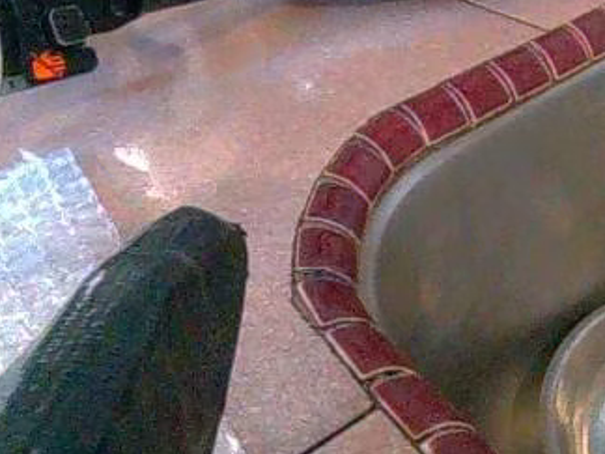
From where the picture was taken, the surface at (213,331) is about 9.0 cm away.
As the crow flies, the surface at (443,316) to the surface at (213,331) is 17.8 cm.
Of the surface at (269,159) and the surface at (604,327), the one with the larger depth is the surface at (604,327).
The surface at (126,290) has a depth from the camera of 7.8 cm.
For the surface at (576,439) versus the surface at (243,172), the deeper object is the surface at (576,439).
